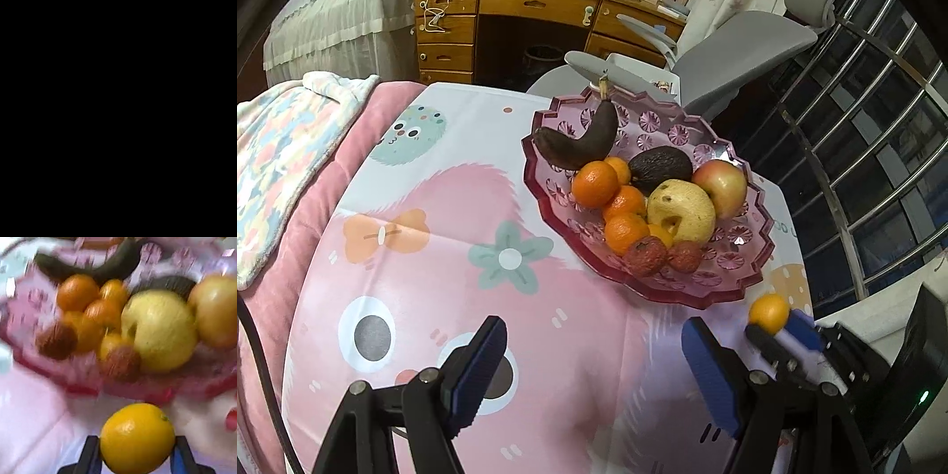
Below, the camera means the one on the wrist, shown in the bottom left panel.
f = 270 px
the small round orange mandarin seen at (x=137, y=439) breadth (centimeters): 3
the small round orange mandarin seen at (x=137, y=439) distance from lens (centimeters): 11
